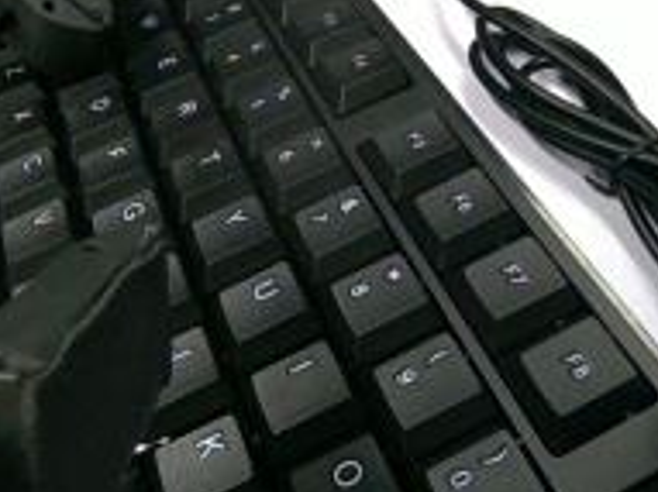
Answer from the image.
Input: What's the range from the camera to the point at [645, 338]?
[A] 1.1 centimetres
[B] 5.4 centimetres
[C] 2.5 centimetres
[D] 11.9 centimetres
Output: D
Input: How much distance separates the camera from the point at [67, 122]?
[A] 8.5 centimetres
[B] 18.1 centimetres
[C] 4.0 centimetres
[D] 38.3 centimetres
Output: B
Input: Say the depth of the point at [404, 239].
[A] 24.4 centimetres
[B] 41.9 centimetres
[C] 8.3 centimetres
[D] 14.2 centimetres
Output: D
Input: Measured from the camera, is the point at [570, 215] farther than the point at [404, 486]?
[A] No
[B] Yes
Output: B
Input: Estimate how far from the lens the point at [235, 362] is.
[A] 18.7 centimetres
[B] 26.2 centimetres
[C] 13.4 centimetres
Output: C
